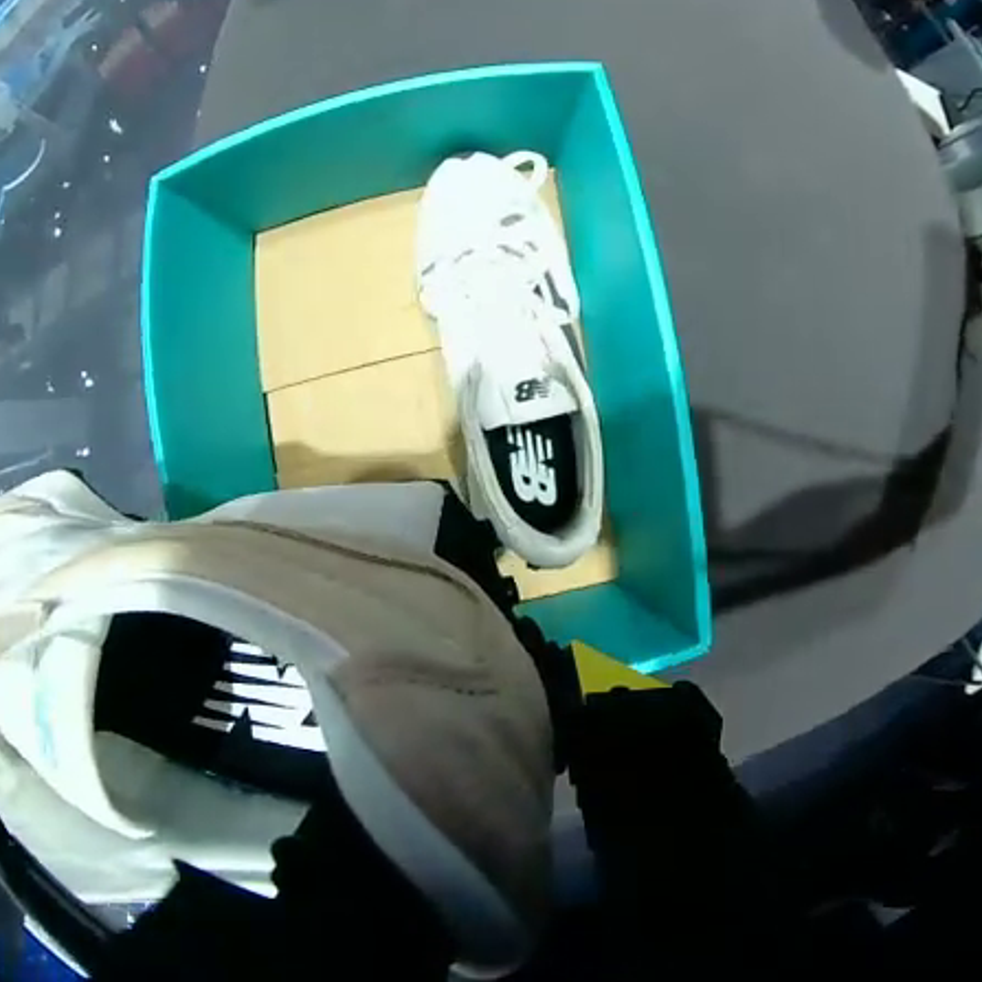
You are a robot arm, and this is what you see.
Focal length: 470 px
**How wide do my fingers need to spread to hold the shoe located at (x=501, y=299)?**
75 mm

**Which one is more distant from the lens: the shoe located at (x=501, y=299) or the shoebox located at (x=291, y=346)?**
the shoebox

